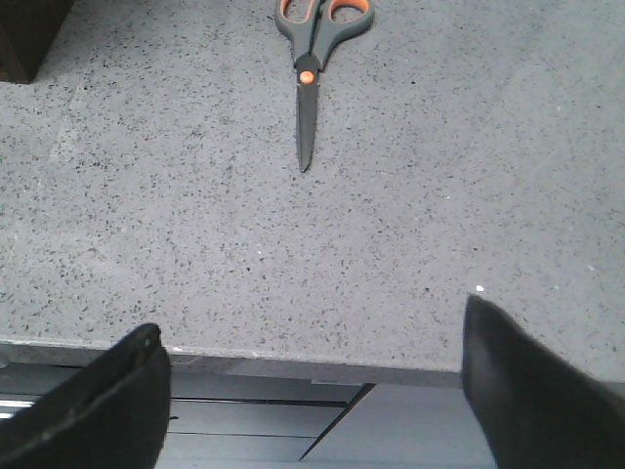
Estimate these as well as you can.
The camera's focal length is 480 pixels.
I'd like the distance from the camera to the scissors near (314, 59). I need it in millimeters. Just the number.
360
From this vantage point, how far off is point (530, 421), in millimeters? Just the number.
86
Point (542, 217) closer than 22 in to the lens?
yes
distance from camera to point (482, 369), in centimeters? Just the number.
10.5
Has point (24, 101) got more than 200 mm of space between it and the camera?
yes
